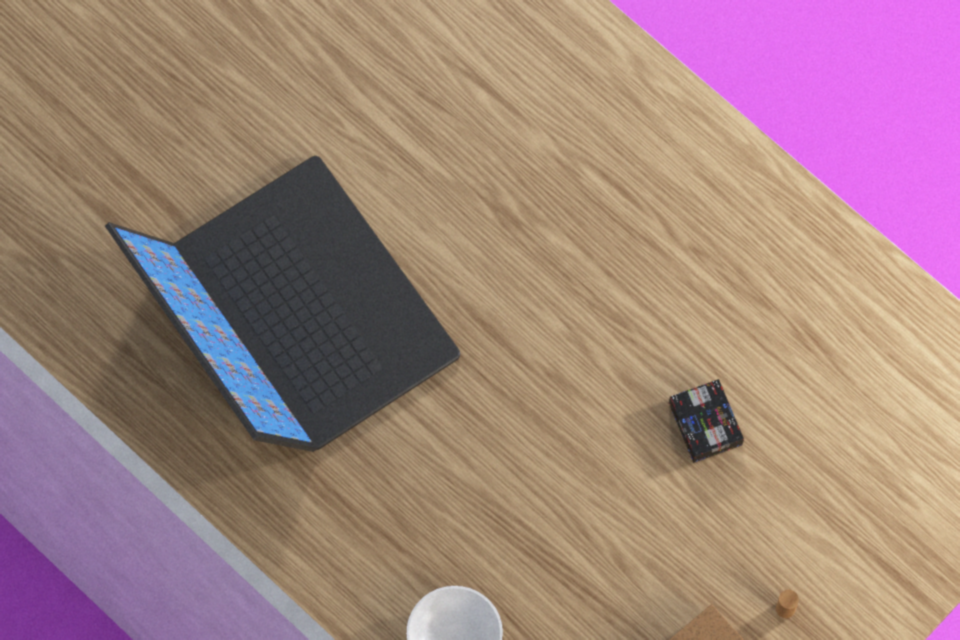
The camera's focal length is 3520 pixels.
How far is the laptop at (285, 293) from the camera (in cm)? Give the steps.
Physical size: about 34.8 cm
Opposite edges: (227, 209), (370, 415)
Size in the image = sqrt((370 - 227)^2 + (415 - 209)^2) = 251 px
Depth = focal length * physical size / size in the image = 3520 * 34.8 / 251 = 488.0 cm
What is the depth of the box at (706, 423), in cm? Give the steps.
Physical size: about 9.4 cm
Opposite edges: (692, 388), (719, 453)
Size in the image = sqrt((719 - 692)^2 + (453 - 388)^2) = 70 px
Depth = focal length * physical size / size in the image = 3520 * 9.4 / 70 = 472.7 cm
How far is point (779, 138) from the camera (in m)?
5.431
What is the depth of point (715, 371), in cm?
465.8
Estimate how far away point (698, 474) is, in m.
4.611
